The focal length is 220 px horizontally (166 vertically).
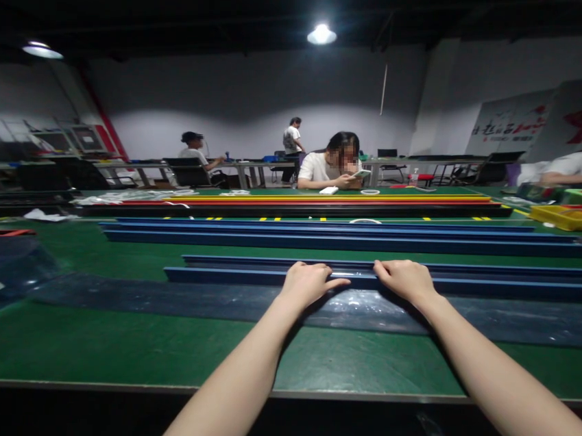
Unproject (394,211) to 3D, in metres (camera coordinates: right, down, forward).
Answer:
(0.409, -0.036, 0.824)

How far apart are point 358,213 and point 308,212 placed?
19.6 cm

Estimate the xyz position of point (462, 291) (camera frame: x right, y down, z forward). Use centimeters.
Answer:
(29.5, 16.9, 33.8)

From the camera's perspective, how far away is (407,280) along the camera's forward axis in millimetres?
320

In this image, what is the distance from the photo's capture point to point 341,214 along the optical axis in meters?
0.83

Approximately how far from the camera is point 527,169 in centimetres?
151.9

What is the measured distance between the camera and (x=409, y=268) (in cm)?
32.9

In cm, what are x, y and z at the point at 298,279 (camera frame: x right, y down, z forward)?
(1.3, 13.0, 33.9)

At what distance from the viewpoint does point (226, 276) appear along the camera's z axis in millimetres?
449

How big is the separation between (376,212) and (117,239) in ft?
2.77

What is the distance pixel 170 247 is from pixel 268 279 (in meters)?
0.32

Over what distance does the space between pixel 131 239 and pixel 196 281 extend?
1.153 ft

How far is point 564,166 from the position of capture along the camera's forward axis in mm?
1196

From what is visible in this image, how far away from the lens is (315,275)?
0.34m

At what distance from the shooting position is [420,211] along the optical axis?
31.83 inches

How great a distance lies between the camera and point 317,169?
4.904ft
